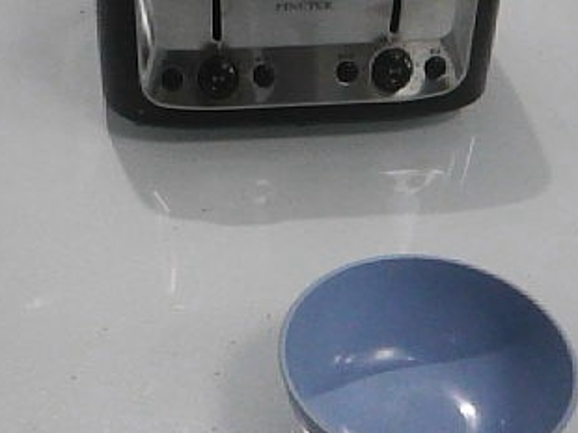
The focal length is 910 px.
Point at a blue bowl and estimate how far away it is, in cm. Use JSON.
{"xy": [422, 366], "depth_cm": 47.4}
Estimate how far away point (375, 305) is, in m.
0.470
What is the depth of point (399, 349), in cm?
47.6
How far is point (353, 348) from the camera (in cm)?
47.1
